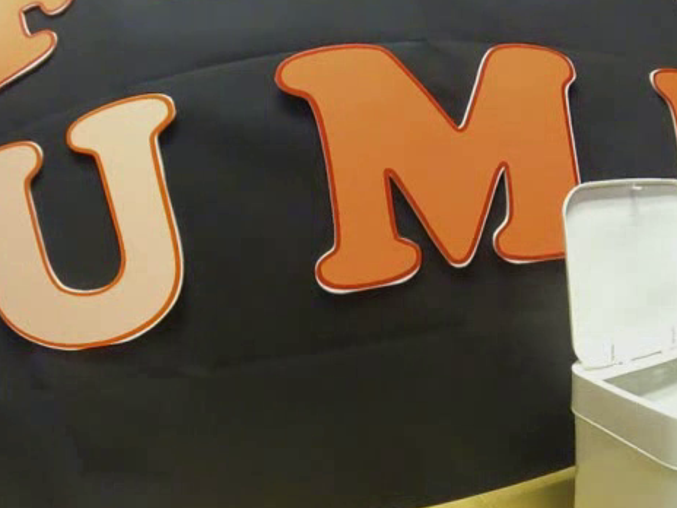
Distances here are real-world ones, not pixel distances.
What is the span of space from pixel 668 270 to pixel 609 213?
0.363ft

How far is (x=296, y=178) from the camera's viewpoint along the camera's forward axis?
48.3cm

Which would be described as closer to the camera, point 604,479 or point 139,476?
point 604,479

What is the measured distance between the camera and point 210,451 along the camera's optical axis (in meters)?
0.503

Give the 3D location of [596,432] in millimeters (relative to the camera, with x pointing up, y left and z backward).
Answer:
(-160, -231, -336)

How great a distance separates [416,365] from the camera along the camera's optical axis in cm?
52.2

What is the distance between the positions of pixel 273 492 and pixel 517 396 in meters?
0.350

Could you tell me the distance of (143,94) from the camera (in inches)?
17.84

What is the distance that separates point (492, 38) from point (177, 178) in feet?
1.360

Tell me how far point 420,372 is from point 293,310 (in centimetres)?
17.2

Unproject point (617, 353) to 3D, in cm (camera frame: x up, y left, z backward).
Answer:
(-9.7, -28.8, -40.7)

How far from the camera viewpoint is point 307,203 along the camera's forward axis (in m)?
0.486

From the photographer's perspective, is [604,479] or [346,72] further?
[346,72]

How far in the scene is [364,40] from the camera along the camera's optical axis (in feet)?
1.570

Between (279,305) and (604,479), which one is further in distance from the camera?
(279,305)

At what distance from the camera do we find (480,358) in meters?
0.532

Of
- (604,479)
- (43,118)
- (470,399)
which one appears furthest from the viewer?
(470,399)

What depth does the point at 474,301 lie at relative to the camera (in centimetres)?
52.2

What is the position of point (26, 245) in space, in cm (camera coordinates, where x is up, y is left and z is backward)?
(2.9, 34.7, -44.7)

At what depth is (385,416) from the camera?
525 millimetres

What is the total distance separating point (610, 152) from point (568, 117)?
0.260 feet

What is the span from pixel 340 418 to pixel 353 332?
0.122m

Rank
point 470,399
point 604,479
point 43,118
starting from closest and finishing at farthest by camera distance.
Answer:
point 604,479, point 43,118, point 470,399
